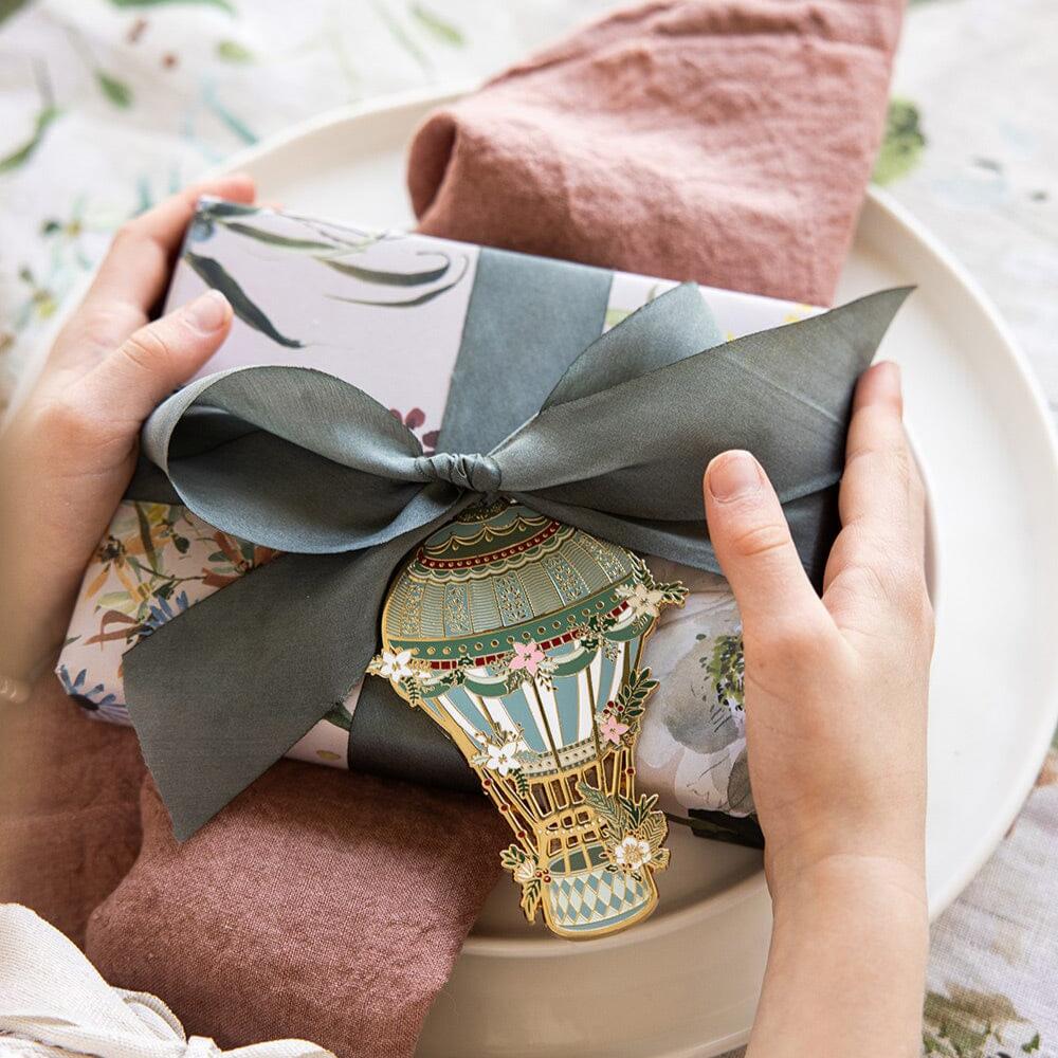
Q: Which lies at the greater depth: the spot at (865,83) or the sage green silk ribbon?
A: The spot at (865,83).
Q: How far is the hot air balloon ornament at (540,699) from me, looking through this camera?
A: 43 centimetres.
Q: Straight-line distance, the sage green silk ribbon at (404,493) to the ribbon tail at (701,425)?
A: 8 centimetres.
Q: For my depth test, please say which of the wrapped gift box and the spot at (817,820) is the farther object.
A: The wrapped gift box.
Q: What's the distance to the ribbon tail at (701,425) from the camera position?
A: 44 centimetres.
Q: How distant is the spot at (817,820) from the wrapped gift box at (402,369)?
A: 17 centimetres.
Q: Can you tell if the spot at (575,600) is closer to the camera than the spot at (1002,40)? (yes/no)
A: Yes.
Q: The hot air balloon ornament at (540,699) is how far from the spot at (575,600)?
A: 3 centimetres.
